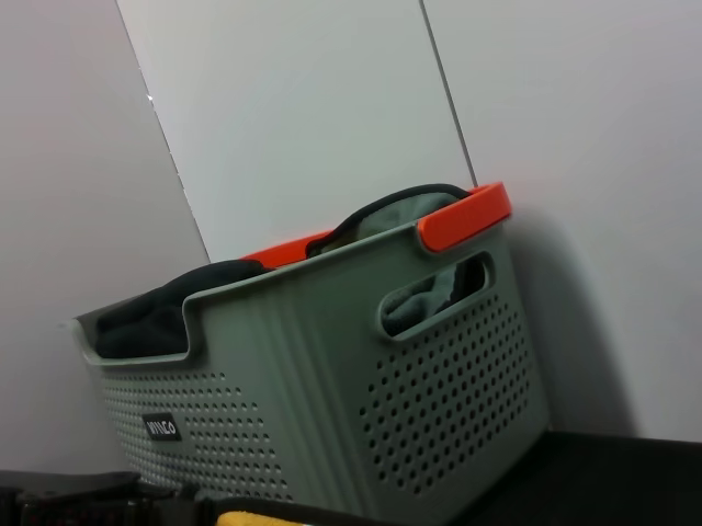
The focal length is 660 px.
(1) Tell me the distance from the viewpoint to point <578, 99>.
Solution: 52 centimeters.
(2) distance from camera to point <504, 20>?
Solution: 53 centimeters.
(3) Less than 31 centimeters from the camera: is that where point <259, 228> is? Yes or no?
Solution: No.
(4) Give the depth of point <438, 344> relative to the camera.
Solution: 48 centimeters.
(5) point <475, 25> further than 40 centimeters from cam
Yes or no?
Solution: Yes.
